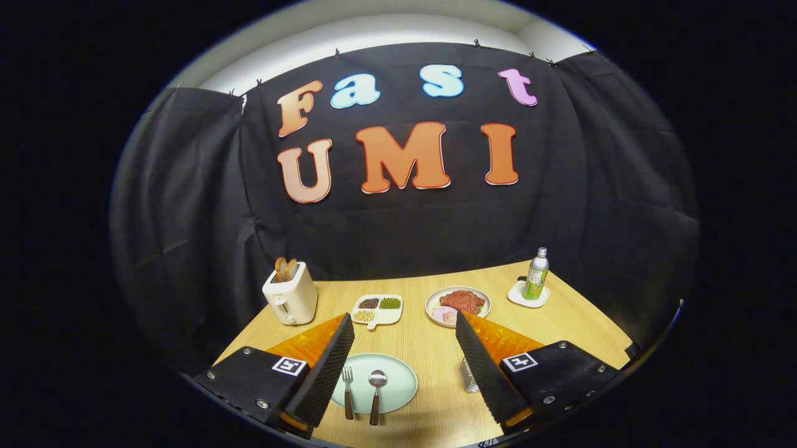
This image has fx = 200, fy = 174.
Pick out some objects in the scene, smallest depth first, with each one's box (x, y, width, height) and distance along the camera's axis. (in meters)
- silver spoon: [368, 370, 19, 56]; 0.323 m
- green bottle: [523, 247, 26, 53]; 0.473 m
- white toaster: [262, 262, 56, 63]; 0.501 m
- white divided tray: [351, 294, 52, 36]; 0.554 m
- white coaster: [507, 281, 43, 27]; 0.567 m
- blue letter: [331, 73, 49, 36]; 0.704 m
- orange letter: [277, 80, 46, 58]; 0.732 m
- orange letter: [356, 122, 94, 72]; 0.767 m
- orange letter: [481, 123, 38, 62]; 0.773 m
- orange letter: [277, 139, 55, 64]; 0.824 m

